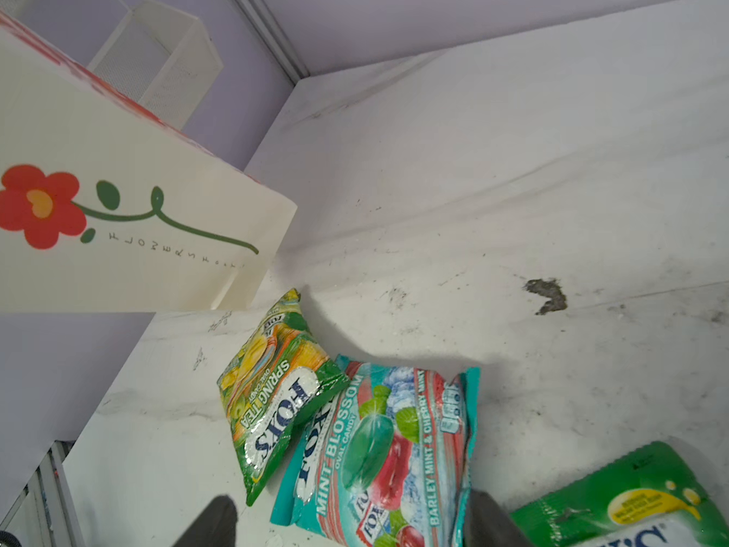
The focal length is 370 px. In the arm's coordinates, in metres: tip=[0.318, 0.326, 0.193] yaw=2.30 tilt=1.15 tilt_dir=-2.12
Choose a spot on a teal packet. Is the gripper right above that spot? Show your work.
Teal packet: at (375, 488)
Going straight down, the gripper lands at: (505, 540)
Offset right in the image ≈ -0.064 m
Offset up in the image ≈ 0.028 m
Image right, in the arm's axes = (cos(yaw), sin(yaw)) = (cos(2.30), sin(2.30)) = (-0.666, 0.746)
Image up, in the arm's axes = (-sin(yaw), cos(yaw)) = (-0.746, -0.666)
Move = offset right × image right + offset up × image up = -0.064 × (-0.666, 0.746) + 0.028 × (-0.746, -0.666) = (0.022, -0.066) m
Goal = tip + move = (0.318, 0.326) + (0.022, -0.066) = (0.340, 0.260) m
Length of the move = √(0.022² + (-0.066)²) = 0.070 m
Lined up (within 0.02 m)? 0.070 ≥ 0.02, so no
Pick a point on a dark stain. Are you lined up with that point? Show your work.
Dark stain: at (542, 287)
Going straight down, the gripper lands at: (505, 540)
Offset right in the image ≈ 0.063 m
Offset up in the image ≈ 0.146 m
Image right, in the arm's axes = (cos(yaw), sin(yaw)) = (cos(2.30), sin(2.30)) = (-0.666, 0.746)
Image up, in the arm's axes = (-sin(yaw), cos(yaw)) = (-0.746, -0.666)
Move = offset right × image right + offset up × image up = 0.063 × (-0.666, 0.746) + 0.146 × (-0.746, -0.666) = (-0.151, -0.050) m
Goal = tip + move = (0.318, 0.326) + (-0.151, -0.050) = (0.167, 0.276) m
Length of the move = √((-0.151)² + (-0.050)²) = 0.159 m
Lined up (within 0.02 m)? 0.159 ≥ 0.02, so no
